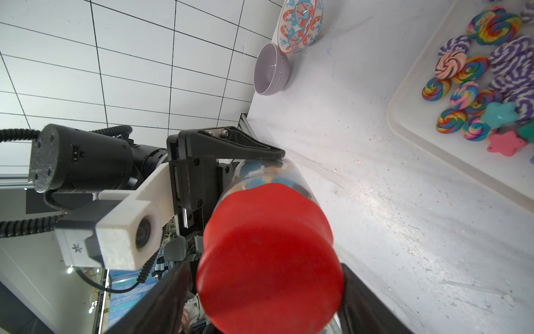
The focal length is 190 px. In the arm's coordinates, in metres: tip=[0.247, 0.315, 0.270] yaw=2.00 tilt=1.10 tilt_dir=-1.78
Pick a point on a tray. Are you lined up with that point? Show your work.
Tray: at (404, 121)
Where the gripper would land if it went straight down: (260, 273)
Offset right in the image ≈ -0.023 m, ignoring height (the point only appears right of the landing spot because of the viewpoint)
Offset up in the image ≈ 0.127 m
Image right, in the arm's axes = (cos(yaw), sin(yaw)) = (cos(2.00), sin(2.00)) = (-0.416, 0.909)
Image up, in the arm's axes = (-sin(yaw), cos(yaw)) = (-0.909, -0.416)
Move = offset right * image right + offset up * image up = -0.023 * (-0.416, 0.909) + 0.127 * (-0.909, -0.416) = (-0.106, -0.074) m
Goal = tip + move = (0.247, 0.315) + (-0.106, -0.074) = (0.141, 0.241) m
Distance to move = sqrt((-0.106)^2 + (-0.074)^2) = 0.129 m
Lined up (within 0.02 m)? 0.129 >= 0.02, so no
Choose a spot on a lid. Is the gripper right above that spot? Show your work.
Lid: at (268, 260)
Where the gripper would land if it went straight down: (260, 273)
Offset right in the image ≈ 0.021 m
Offset up in the image ≈ 0.014 m
Image right, in the arm's axes = (cos(yaw), sin(yaw)) = (cos(2.00), sin(2.00)) = (-0.416, 0.909)
Image up, in the arm's axes = (-sin(yaw), cos(yaw)) = (-0.909, -0.416)
Move = offset right * image right + offset up * image up = 0.021 * (-0.416, 0.909) + 0.014 * (-0.909, -0.416) = (-0.021, 0.013) m
Goal = tip + move = (0.247, 0.315) + (-0.021, 0.013) = (0.226, 0.328) m
Distance to move = sqrt((-0.021)^2 + 0.013^2) = 0.025 m
Lined up (within 0.02 m)? 0.025 >= 0.02, so no
